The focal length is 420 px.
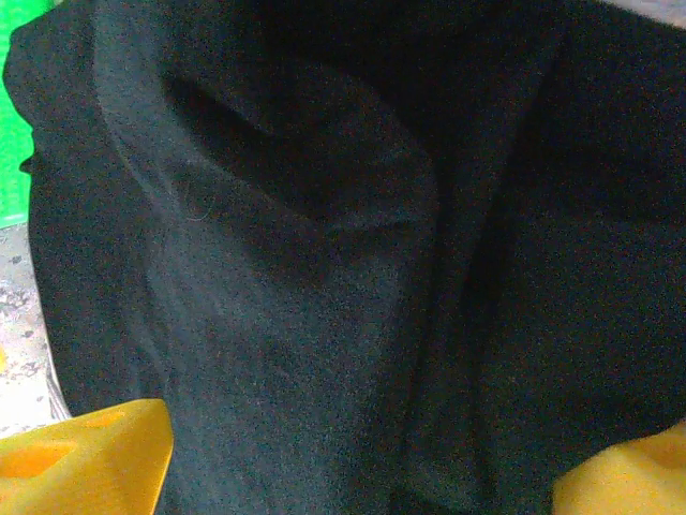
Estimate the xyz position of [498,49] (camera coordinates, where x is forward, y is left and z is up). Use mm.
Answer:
(85, -31, 42)

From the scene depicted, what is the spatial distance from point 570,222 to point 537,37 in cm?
3.7

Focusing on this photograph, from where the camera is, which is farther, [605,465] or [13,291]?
[13,291]

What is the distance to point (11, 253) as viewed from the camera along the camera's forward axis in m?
0.55

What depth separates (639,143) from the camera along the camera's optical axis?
74 millimetres

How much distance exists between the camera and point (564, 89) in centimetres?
7.9

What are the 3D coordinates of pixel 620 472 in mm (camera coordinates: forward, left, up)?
(64, -42, -33)

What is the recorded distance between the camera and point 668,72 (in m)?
0.07

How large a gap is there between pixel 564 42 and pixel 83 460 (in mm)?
111

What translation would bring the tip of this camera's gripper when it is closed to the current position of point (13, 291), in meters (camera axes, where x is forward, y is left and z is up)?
(0.472, 0.453, -0.010)

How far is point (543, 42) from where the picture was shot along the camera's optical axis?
0.08 m

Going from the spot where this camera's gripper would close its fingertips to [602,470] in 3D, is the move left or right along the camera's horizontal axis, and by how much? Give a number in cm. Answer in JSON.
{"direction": "right", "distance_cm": 4.1}

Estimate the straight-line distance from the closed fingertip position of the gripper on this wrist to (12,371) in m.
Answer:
0.70

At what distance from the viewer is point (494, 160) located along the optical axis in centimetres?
8.3

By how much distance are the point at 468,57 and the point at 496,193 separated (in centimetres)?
3.0

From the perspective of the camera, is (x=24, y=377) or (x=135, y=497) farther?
(x=24, y=377)

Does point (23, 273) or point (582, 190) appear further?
point (23, 273)

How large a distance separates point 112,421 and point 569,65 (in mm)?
110

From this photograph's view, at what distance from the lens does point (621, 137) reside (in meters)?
0.07

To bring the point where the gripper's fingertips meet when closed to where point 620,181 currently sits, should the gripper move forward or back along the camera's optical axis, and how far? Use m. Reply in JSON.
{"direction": "back", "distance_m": 0.018}

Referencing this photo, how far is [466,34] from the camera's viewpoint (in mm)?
88

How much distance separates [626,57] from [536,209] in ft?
0.10

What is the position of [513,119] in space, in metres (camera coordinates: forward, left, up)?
(0.082, -0.034, 0.027)

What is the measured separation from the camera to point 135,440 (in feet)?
0.26
